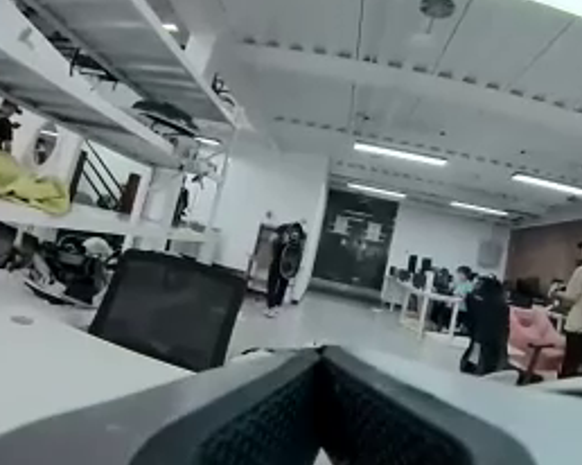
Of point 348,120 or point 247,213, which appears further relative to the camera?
point 247,213

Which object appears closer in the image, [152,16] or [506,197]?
[152,16]

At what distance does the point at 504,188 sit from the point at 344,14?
4052 millimetres

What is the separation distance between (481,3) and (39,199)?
2662 mm

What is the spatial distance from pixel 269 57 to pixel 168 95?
1342 mm

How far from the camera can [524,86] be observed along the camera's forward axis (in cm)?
253.0

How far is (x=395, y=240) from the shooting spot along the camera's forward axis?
17.695ft

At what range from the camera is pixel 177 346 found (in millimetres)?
1103

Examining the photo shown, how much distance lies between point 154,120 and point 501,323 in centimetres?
259.7

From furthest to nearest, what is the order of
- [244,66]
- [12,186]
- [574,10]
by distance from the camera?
[244,66] → [574,10] → [12,186]

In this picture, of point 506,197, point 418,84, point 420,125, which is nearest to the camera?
point 418,84

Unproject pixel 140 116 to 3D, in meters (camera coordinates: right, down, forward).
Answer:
(-0.823, -0.613, 1.705)

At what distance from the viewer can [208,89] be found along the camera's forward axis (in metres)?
1.858

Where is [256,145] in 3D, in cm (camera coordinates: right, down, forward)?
(-56.8, -138.1, 530.9)

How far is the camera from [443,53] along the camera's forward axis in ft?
8.018

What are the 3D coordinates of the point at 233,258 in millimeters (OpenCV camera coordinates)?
(-895, 413, 5325)

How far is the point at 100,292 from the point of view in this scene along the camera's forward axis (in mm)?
1402

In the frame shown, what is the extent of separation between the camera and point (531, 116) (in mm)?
2683

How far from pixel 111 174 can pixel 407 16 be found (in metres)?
5.016

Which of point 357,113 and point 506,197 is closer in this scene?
point 357,113

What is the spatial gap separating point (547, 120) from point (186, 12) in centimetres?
341.5

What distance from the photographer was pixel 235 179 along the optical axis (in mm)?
5343

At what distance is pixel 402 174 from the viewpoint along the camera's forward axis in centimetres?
509.9
